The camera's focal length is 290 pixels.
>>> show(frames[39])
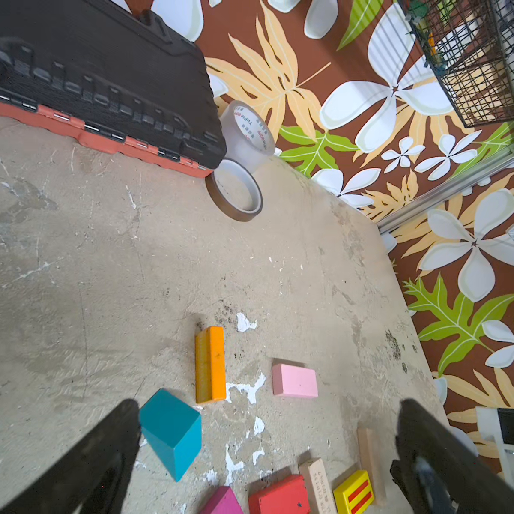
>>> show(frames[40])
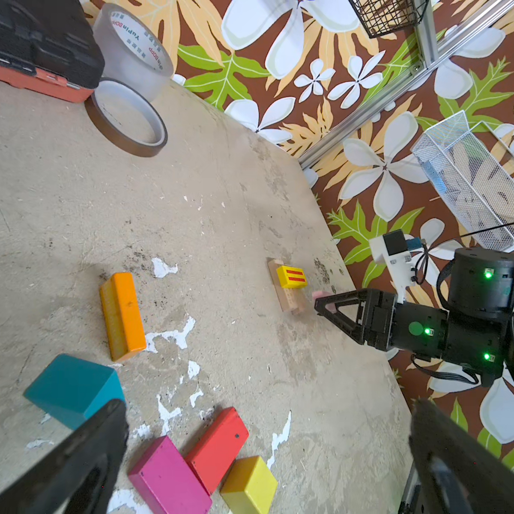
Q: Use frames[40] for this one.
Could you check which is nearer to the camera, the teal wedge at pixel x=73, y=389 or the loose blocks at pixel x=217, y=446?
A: teal wedge
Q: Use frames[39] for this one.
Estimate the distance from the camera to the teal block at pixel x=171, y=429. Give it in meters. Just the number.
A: 0.210
